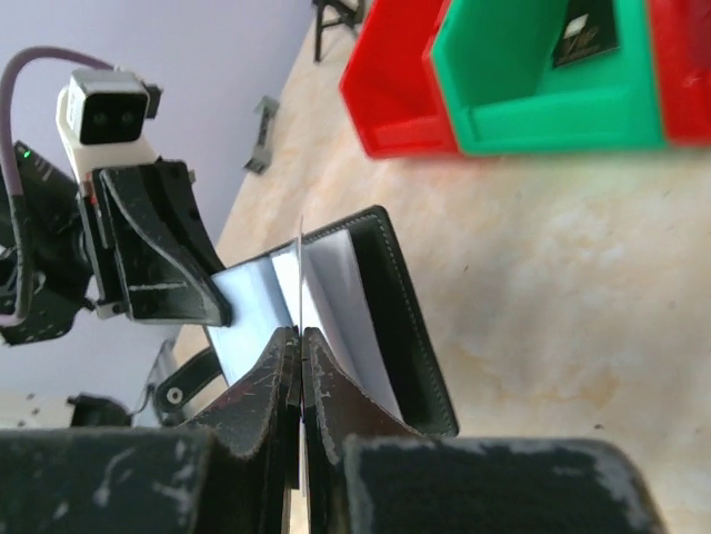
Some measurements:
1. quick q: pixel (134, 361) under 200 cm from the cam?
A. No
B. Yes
B
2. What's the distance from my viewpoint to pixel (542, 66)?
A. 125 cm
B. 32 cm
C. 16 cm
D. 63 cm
B
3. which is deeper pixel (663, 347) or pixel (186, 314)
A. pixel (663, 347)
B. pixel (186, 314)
B
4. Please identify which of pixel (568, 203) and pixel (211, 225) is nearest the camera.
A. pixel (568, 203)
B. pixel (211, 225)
A
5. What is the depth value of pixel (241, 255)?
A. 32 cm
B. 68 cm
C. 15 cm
B
